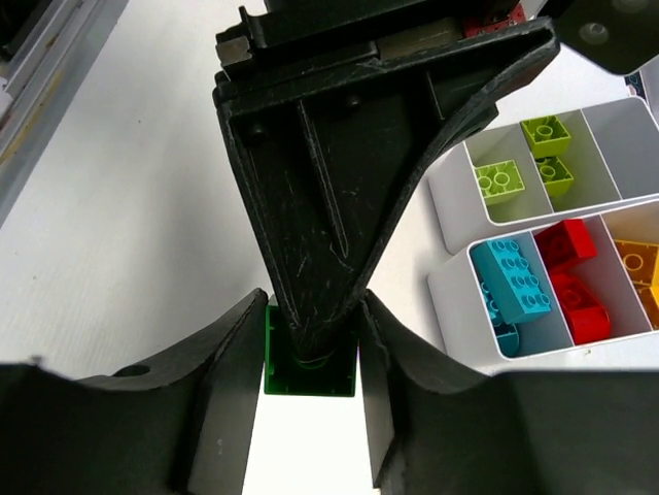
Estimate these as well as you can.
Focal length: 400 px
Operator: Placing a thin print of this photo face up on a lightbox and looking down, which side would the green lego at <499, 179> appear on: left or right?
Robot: right
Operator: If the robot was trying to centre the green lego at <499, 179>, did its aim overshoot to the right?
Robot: no
